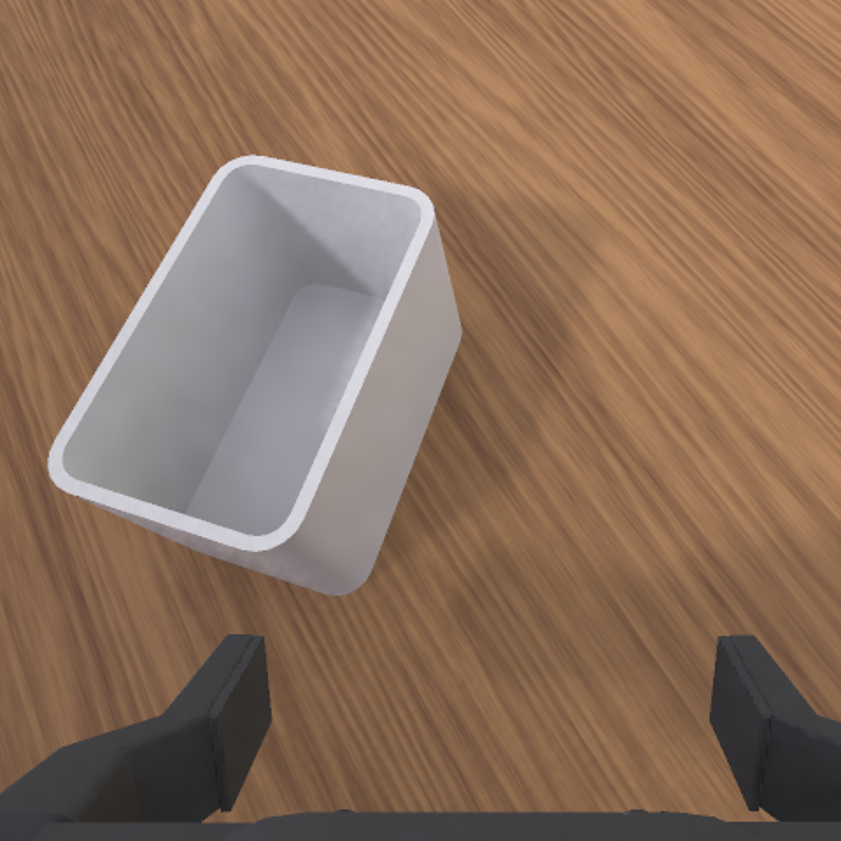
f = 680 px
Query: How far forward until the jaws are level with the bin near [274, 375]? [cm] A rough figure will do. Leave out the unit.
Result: 9
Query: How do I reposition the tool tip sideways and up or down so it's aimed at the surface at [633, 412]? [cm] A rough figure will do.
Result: 4 to the right; 3 up
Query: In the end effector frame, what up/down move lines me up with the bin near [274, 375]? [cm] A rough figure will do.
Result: 4 up
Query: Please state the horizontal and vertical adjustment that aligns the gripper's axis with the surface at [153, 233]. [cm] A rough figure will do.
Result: 12 to the left; 8 up
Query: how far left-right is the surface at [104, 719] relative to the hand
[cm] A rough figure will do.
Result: 10 to the left
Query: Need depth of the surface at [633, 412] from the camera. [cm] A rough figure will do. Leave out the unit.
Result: 20
